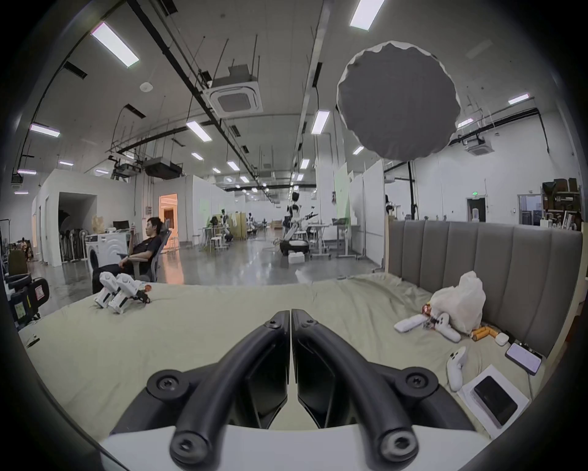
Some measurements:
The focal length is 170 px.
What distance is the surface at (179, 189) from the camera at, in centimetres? Roughly 591.9cm.
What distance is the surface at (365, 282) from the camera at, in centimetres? Roughly 92.7cm.
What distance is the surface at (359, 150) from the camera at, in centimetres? Roughly 648.6cm.
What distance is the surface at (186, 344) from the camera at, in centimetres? Roughly 42.5cm.
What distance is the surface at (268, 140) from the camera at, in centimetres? Roughly 669.1cm.
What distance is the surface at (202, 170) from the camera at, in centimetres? Roughly 669.2cm.
